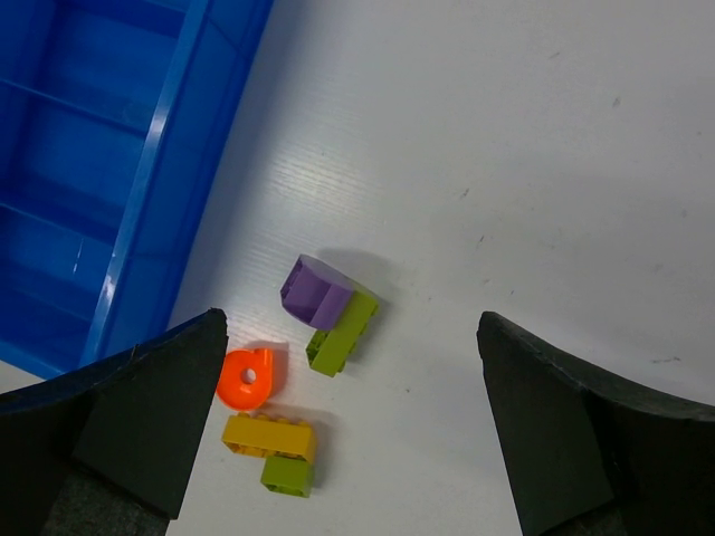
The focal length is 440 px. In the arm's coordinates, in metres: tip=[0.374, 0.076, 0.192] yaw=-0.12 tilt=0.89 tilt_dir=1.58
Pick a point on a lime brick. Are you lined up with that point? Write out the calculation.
Lime brick: pixel (343, 332)
Going straight down, the gripper lands at: (401, 291)
Error right in the image ≈ -0.037 m
Error up in the image ≈ -0.027 m
Image right, in the arm's axes = (cos(yaw), sin(yaw)) = (cos(-0.12), sin(-0.12)) = (0.993, -0.120)
Image up, in the arm's axes = (-sin(yaw), cos(yaw)) = (0.120, 0.993)
Move = error right · image right + error up · image up = -0.037 · (0.993, -0.120) + (-0.027) · (0.120, 0.993) = (-0.040, -0.022) m
Target = tip + move = (0.374, 0.076) + (-0.040, -0.022) = (0.334, 0.054) m
Distance to move = √((-0.040)² + (-0.022)²) = 0.046 m
Lined up (within 0.02 m)? 0.046 ≥ 0.02, so no
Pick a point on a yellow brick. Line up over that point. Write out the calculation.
Yellow brick: pixel (268, 436)
Going straight down, the gripper lands at: (401, 291)
Error right in the image ≈ -0.093 m
Error up in the image ≈ -0.105 m
Image right, in the arm's axes = (cos(yaw), sin(yaw)) = (cos(-0.12), sin(-0.12)) = (0.993, -0.120)
Image up, in the arm's axes = (-sin(yaw), cos(yaw)) = (0.120, 0.993)
Move = error right · image right + error up · image up = -0.093 · (0.993, -0.120) + (-0.105) · (0.120, 0.993) = (-0.105, -0.093) m
Target = tip + move = (0.374, 0.076) + (-0.105, -0.093) = (0.269, -0.017) m
Distance to move = √((-0.105)² + (-0.093)²) = 0.140 m
Lined up before the move (within 0.02 m)? 0.140 ≥ 0.02, so no
